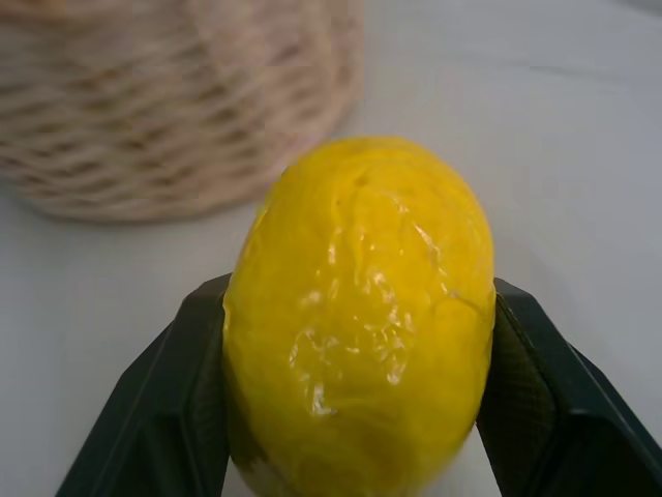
Query: Any idea how far the yellow lemon seen at x=358, y=310 is from the spot at x=275, y=234?
Result: Going straight from the yellow lemon seen at x=358, y=310 to the spot at x=275, y=234 covers 1.9 centimeters.
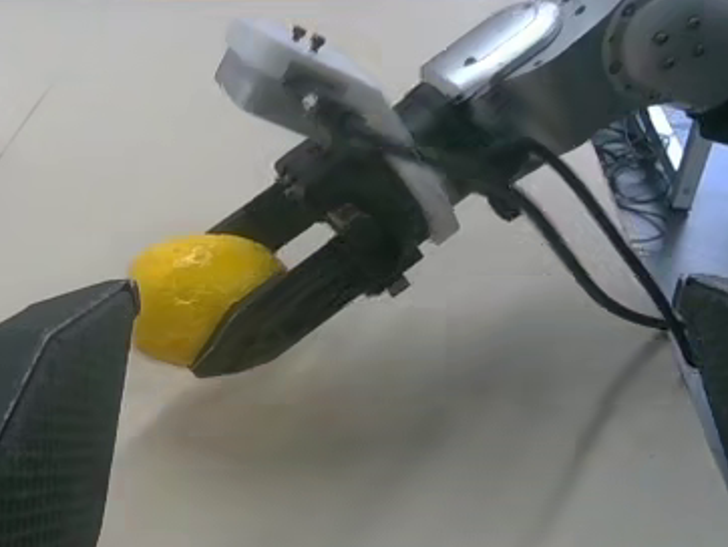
Query: Any idea how far the spot at x=346, y=288 is from the spot at x=445, y=236?
Result: Going straight from the spot at x=346, y=288 to the spot at x=445, y=236 covers 4.4 centimeters.
